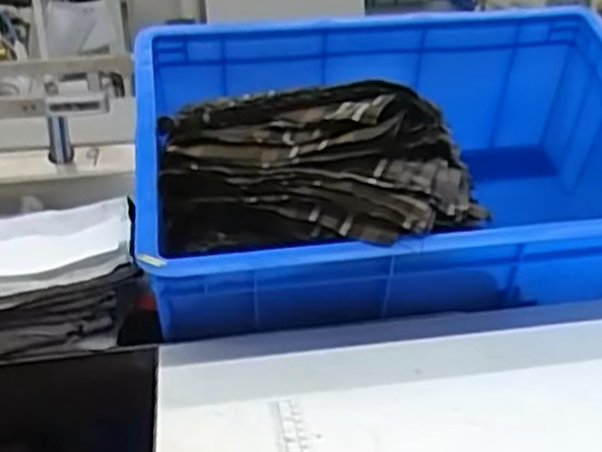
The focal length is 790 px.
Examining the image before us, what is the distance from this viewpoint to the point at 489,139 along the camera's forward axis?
1.022 meters

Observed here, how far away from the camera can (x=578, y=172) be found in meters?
0.974

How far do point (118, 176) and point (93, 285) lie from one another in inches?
13.49

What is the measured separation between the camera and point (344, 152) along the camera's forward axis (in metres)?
0.656

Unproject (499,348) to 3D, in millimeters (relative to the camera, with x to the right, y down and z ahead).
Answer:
(159, 98, 628)

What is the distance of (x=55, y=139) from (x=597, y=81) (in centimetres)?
64.4

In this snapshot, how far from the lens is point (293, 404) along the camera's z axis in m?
0.562

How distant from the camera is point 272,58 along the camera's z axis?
901mm

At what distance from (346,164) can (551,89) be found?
0.427 metres

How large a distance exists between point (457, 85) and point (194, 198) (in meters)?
0.429

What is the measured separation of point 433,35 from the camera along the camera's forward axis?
0.896 m

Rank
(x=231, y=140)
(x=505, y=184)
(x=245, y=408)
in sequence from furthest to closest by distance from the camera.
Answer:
1. (x=505, y=184)
2. (x=231, y=140)
3. (x=245, y=408)

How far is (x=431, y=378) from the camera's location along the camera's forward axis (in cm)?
58.8

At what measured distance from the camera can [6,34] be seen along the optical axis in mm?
2068

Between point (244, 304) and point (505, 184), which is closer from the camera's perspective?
point (244, 304)

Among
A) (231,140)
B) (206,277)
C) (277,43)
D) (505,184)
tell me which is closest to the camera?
(206,277)

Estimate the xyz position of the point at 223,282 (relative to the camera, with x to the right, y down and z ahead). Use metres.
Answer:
(-0.061, 0.045, 0.633)

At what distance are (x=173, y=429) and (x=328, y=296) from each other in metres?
0.179

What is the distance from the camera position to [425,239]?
2.083 feet

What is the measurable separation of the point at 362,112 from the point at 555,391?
0.270 metres

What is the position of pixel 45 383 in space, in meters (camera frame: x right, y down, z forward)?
(-0.208, 0.128, 0.652)

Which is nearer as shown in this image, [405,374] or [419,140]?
[405,374]

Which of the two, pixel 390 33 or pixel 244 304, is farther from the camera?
pixel 390 33
